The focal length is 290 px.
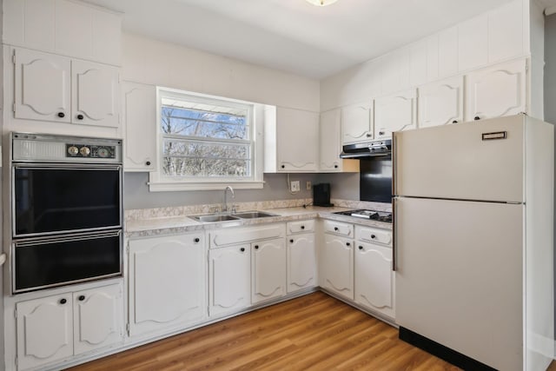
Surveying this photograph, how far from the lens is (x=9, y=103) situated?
1.75 metres

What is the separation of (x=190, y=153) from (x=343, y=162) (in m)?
1.66

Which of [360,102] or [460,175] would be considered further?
[360,102]

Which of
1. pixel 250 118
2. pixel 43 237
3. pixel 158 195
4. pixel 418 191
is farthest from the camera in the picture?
pixel 250 118

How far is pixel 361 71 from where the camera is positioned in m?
3.08

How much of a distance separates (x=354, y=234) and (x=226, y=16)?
2.10m

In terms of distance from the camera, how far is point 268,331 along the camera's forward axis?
2.41 meters

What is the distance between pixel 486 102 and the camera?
82.8 inches

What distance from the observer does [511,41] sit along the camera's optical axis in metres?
2.00

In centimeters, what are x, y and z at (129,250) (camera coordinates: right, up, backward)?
(-107, -47, -212)

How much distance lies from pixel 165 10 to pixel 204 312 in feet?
7.71

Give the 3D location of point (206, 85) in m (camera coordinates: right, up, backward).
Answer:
(-0.69, 0.96, -2.83)

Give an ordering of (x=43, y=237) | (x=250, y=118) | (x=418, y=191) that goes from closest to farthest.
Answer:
1. (x=43, y=237)
2. (x=418, y=191)
3. (x=250, y=118)

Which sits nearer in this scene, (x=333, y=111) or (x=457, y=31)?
(x=457, y=31)

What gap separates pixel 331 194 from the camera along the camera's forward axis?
3.81 m

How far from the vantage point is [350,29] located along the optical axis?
2.39 metres

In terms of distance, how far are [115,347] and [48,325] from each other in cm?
46

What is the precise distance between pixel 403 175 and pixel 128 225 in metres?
2.17

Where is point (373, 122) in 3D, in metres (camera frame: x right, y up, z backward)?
(0.95, 0.63, -2.94)

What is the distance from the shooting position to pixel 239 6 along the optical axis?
6.74ft

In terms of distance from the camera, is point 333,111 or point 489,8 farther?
point 333,111

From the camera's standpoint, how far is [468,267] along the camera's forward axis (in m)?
1.86

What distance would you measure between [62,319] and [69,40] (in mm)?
1807
